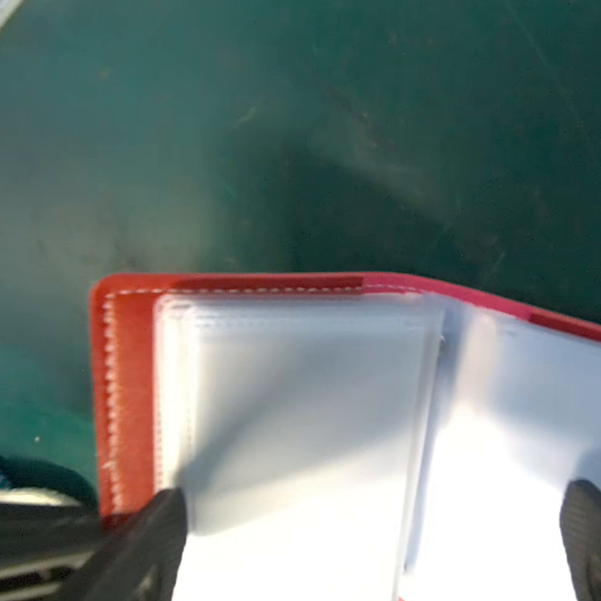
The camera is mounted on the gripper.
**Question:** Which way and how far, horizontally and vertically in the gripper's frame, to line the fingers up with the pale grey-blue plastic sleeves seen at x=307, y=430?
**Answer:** Left: 0.6 inches; up: 0.8 inches

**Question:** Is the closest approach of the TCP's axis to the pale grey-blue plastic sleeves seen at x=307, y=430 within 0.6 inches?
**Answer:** No

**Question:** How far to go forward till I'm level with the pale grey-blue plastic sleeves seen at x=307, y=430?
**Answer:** 0.2 inches

